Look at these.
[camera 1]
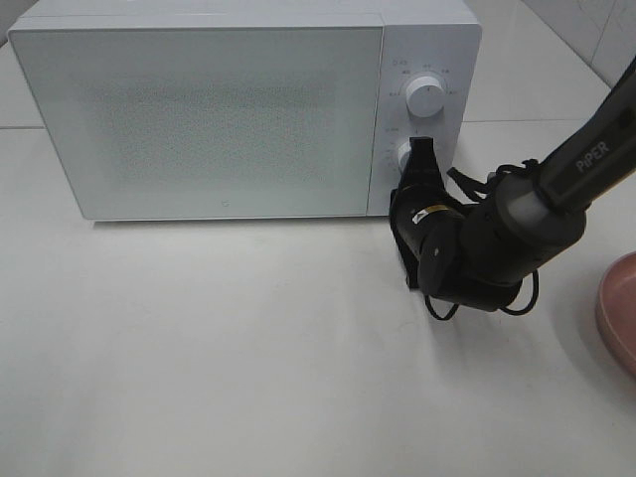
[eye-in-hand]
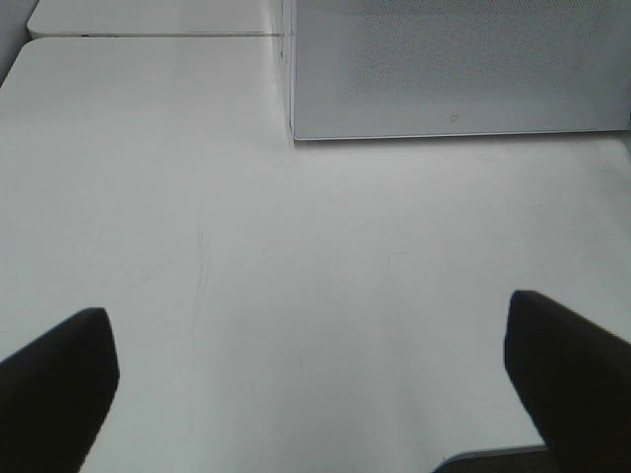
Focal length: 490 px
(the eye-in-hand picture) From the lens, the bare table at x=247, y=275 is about 43.7 centimetres away.
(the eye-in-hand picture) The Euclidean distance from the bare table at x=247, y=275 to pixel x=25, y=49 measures 50.1 centimetres.
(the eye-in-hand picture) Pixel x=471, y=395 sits 37.1 centimetres from the camera.
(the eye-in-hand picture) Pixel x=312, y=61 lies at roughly 46.1 centimetres from the camera.
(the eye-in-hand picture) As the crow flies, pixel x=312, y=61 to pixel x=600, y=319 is 34.3 centimetres.
